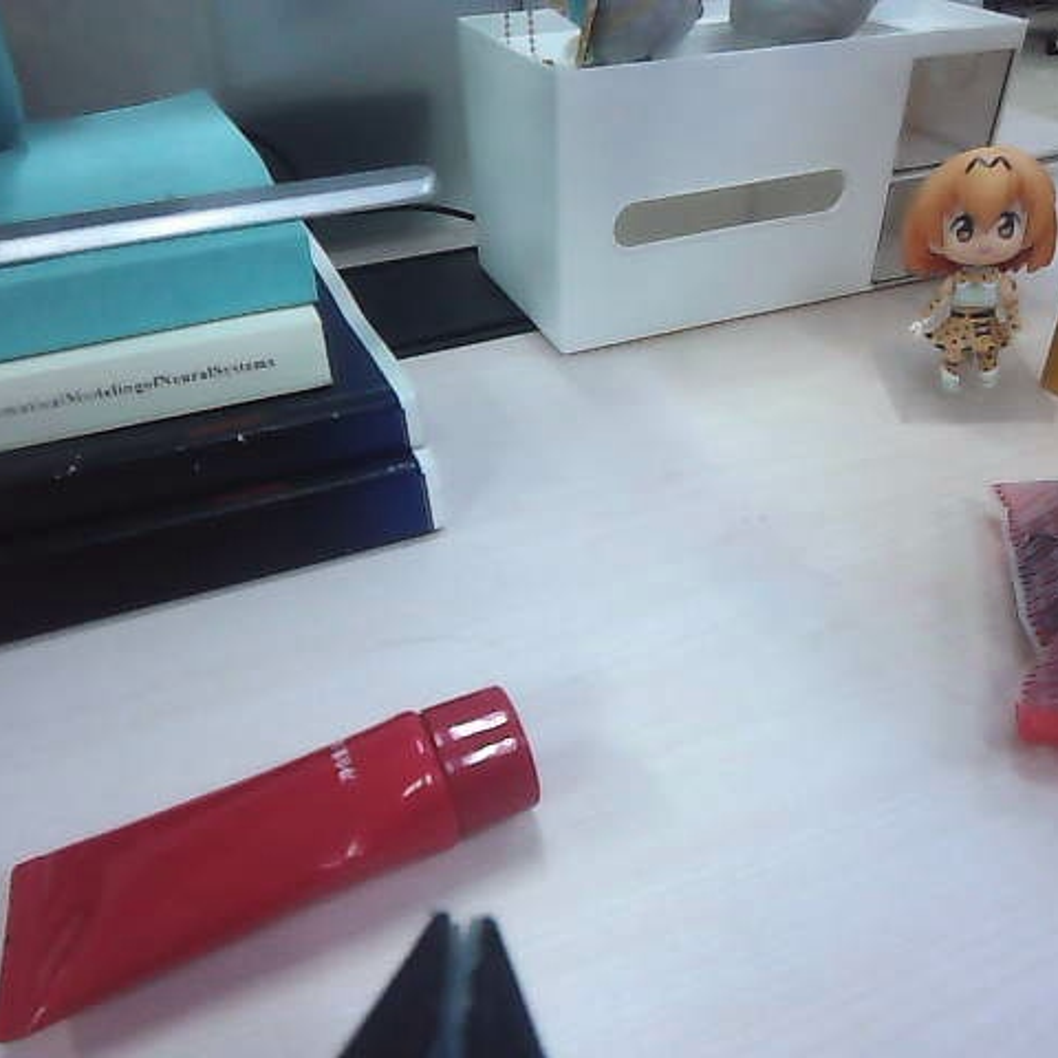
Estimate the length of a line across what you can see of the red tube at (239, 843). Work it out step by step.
Real size ≈ 3.1 cm
Edges: (217, 792), (271, 915)
Apparent size = √((271 - 217)² + (915 - 792)²) = 134 px
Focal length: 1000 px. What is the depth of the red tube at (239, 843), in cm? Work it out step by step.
Depth = focal length × real size / apparent size = 1000 × 3.1 / 134 = 23.1 cm
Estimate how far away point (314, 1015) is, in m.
0.219
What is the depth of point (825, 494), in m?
0.372
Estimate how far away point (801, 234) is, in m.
0.477
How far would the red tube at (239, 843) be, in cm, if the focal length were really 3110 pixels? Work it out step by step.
Depth = focal length × real size / apparent size = 3110 × 3.1 / 134 = 71.9 cm
